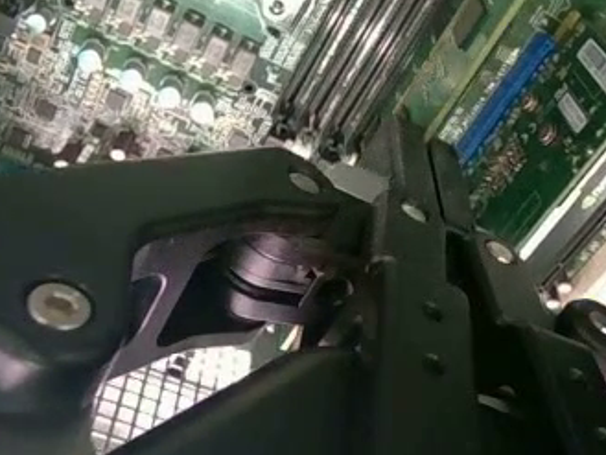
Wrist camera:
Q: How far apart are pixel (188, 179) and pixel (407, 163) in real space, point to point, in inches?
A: Straight-line distance, pixel (188, 179) to pixel (407, 163): 2.4 inches.
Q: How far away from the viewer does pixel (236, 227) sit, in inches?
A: The camera sees pixel (236, 227) at a depth of 4.2 inches.
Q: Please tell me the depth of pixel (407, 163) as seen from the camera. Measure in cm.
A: The depth of pixel (407, 163) is 15.1 centimeters.
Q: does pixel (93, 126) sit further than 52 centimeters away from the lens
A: nope
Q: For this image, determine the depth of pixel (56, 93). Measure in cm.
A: The distance from the camera to pixel (56, 93) is 26.9 centimeters.
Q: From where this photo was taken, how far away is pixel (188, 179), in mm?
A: Pixel (188, 179) is at a depth of 105 millimeters.
